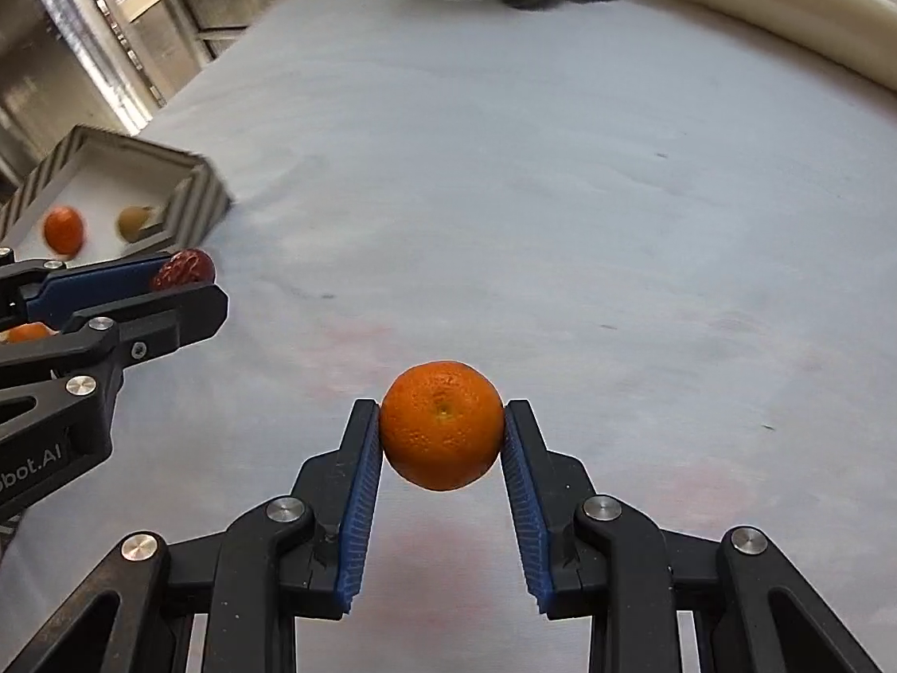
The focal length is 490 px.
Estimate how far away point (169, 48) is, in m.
1.688
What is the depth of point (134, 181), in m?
0.303
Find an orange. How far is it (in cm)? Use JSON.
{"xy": [438, 414], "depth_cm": 11.0}
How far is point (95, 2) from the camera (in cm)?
129.3
